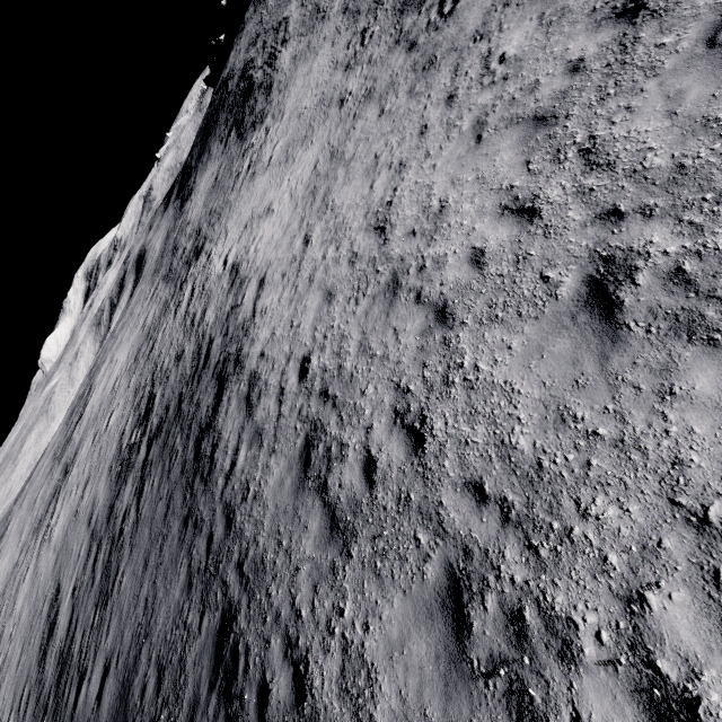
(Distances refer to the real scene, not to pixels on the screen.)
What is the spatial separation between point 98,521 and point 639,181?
2439cm

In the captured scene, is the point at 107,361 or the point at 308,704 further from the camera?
the point at 107,361

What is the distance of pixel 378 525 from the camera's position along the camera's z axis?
552 cm

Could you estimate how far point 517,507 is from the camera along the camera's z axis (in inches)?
165

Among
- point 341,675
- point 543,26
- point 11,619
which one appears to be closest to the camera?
point 341,675

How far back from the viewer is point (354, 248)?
9.87 m

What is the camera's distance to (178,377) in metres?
17.3

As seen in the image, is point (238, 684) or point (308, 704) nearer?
point (308, 704)

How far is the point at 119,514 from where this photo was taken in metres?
16.2

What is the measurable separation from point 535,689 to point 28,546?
133ft

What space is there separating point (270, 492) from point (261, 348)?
5001 millimetres

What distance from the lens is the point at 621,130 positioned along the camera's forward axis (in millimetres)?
5371

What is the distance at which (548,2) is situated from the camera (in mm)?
8258

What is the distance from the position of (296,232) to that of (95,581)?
17.2 metres

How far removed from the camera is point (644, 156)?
16.1ft

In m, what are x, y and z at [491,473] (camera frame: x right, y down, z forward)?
(1.65, 1.42, 4.56)

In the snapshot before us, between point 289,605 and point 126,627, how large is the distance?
9.01m

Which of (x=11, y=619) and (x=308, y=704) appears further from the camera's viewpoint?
(x=11, y=619)

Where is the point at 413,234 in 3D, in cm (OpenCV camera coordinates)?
(118, -286, 813)

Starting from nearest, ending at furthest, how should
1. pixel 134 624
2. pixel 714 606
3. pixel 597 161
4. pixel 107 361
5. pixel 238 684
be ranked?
pixel 714 606
pixel 597 161
pixel 238 684
pixel 134 624
pixel 107 361

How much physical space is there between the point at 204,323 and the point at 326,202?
9048 millimetres

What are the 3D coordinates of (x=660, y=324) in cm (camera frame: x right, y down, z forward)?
(327, -40, 394)

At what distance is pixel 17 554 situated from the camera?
103 feet
